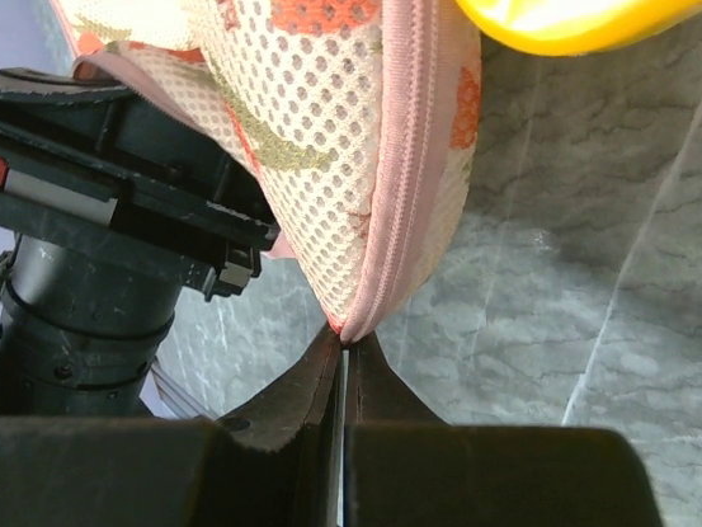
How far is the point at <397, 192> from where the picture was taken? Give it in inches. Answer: 3.5
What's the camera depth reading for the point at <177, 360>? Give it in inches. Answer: 24.0
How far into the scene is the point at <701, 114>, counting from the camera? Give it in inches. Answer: 4.3
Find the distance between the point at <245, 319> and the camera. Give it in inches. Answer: 14.8
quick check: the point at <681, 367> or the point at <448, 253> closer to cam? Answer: point at <681, 367>
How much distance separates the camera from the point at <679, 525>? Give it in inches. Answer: 5.7
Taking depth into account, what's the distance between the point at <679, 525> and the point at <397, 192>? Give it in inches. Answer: 5.5
